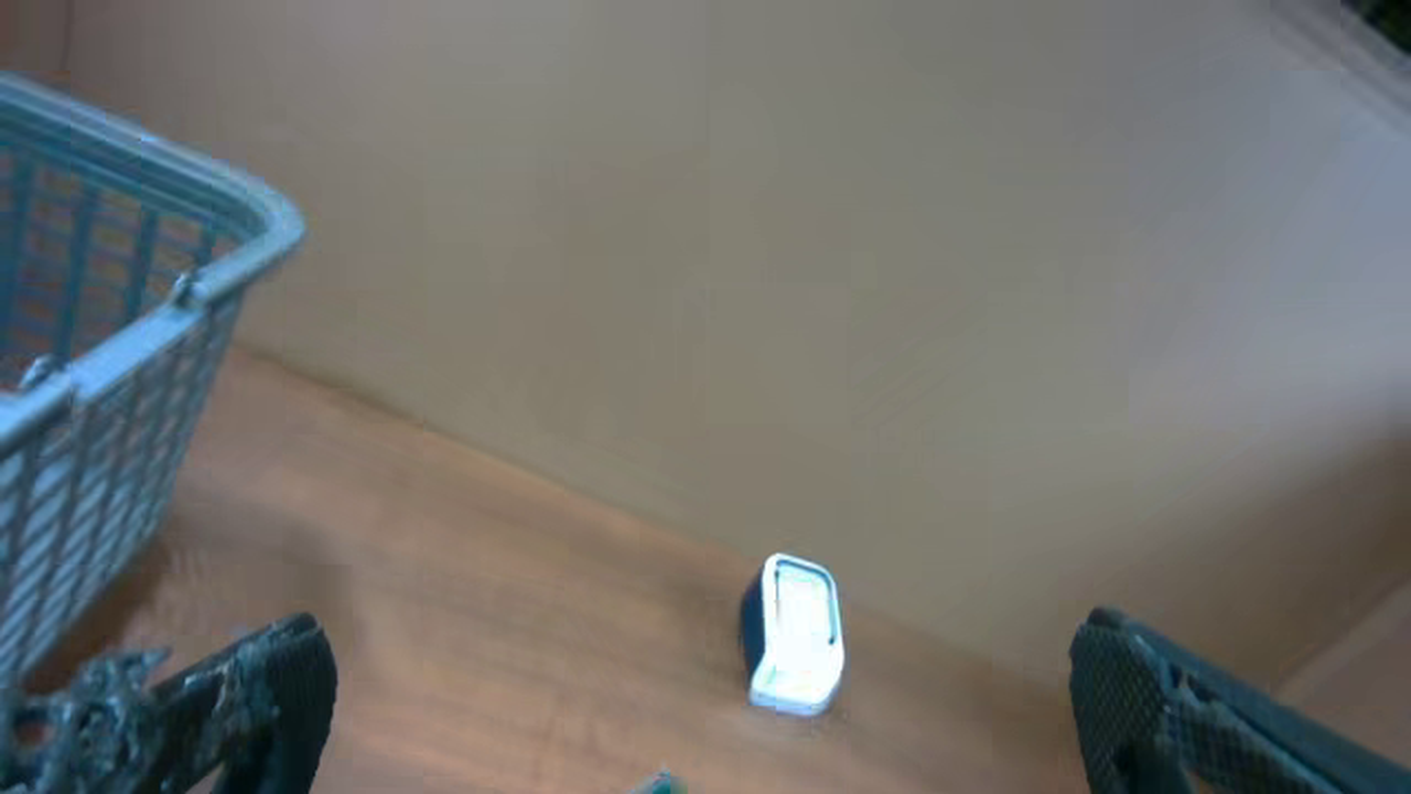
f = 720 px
Which border of the image, left or right, is nearer to the grey basket at pixel column 144, row 230?

left

With x increasing rightward, is the step dx from the grey basket at pixel column 144, row 230 to the image centre positive?

yes

